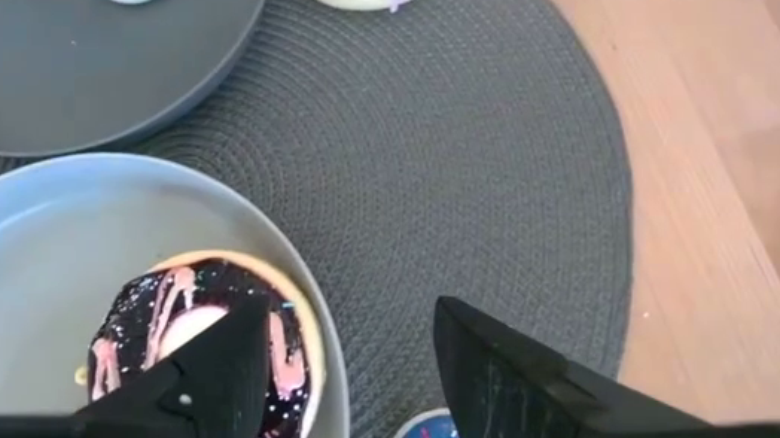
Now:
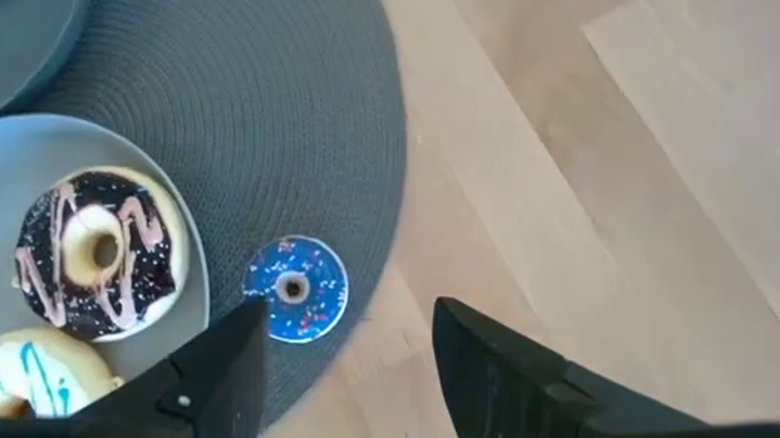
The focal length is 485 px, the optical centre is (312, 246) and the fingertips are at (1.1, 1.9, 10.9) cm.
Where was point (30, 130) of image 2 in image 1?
[142, 175]
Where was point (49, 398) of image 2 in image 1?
out of view
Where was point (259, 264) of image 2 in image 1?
out of view
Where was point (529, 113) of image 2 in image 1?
out of view
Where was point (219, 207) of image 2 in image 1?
[363, 335]
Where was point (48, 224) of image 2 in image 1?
[149, 317]
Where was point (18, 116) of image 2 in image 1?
[130, 156]
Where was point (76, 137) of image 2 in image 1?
[201, 199]
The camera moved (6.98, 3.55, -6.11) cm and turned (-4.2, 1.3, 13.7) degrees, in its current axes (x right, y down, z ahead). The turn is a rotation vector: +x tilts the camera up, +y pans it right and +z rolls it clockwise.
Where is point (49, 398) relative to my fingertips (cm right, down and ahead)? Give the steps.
In image 1: out of view, so can't triangulate
Depth ~ 20.8 cm
Right of the camera = (x - centre x) * depth / focal length = (49 - 312) * 20.8 / 485 = -11.3 cm
Down from the camera = (y - centre y) * depth / focal length = (398 - 246) * 20.8 / 485 = 6.5 cm
Offset = (right, down, depth) - fingertips = (-11.3, 6.5, 20.8) - (1.1, 1.9, 10.9) = (-12.4, 4.6, 9.9) cm
Between the fingers? no
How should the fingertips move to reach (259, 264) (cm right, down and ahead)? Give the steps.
In image 1: out of view, so can't triangulate
Depth ~ 22.5 cm
Right of the camera = (x - centre x) * depth / focal length = (259 - 312) * 22.5 / 485 = -2.5 cm
Down from the camera = (y - centre y) * depth / focal length = (264 - 246) * 22.5 / 485 = 0.8 cm
Offset = (right, down, depth) - fingertips = (-2.5, 0.8, 22.5) - (1.1, 1.9, 10.9) = (-3.6, -1.1, 11.6) cm
Between the fingers? no
